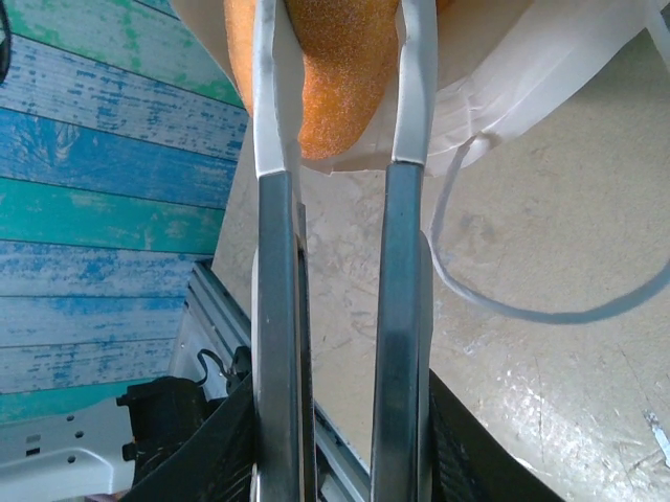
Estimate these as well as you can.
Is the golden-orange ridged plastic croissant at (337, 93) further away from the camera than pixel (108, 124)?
Nope.
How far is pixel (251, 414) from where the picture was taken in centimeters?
It's roughly 7.3 centimeters from the lens.
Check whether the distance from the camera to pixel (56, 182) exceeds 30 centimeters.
Yep.
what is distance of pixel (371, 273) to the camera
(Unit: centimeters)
Maybe 34.8 centimeters.
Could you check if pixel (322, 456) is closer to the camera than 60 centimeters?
Yep.
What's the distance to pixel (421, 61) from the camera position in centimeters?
I'd estimate 8.8 centimeters.
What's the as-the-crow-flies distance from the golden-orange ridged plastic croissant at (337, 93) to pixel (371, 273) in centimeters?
Somewhere around 22.3 centimeters.
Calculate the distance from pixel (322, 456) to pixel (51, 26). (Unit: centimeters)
54.3 centimeters or so.
